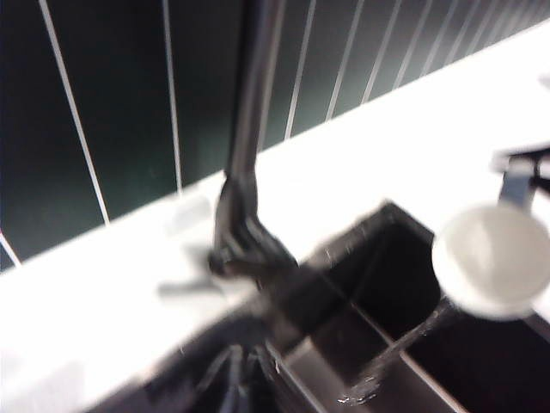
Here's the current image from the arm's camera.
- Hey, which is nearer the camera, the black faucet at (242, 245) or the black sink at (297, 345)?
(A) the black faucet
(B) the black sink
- A
